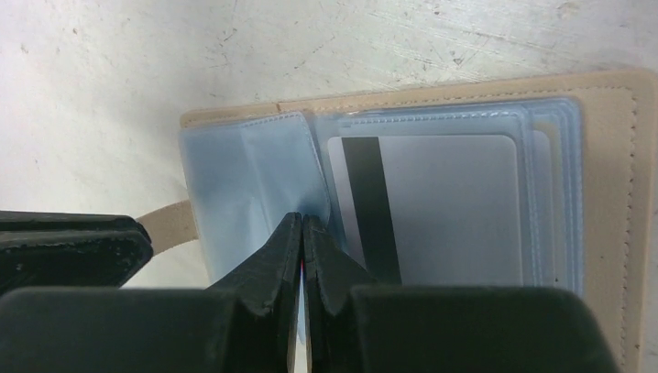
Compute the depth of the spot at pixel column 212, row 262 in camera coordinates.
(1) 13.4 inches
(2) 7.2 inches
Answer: (2)
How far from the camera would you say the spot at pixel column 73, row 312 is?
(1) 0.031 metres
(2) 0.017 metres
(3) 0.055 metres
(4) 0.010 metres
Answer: (1)
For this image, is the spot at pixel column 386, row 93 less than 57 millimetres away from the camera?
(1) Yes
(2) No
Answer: (2)
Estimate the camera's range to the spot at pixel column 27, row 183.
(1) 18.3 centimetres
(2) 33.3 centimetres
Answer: (2)
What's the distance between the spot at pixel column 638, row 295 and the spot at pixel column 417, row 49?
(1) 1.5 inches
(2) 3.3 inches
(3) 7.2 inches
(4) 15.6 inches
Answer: (2)
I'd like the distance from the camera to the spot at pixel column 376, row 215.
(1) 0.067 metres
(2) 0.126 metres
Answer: (2)
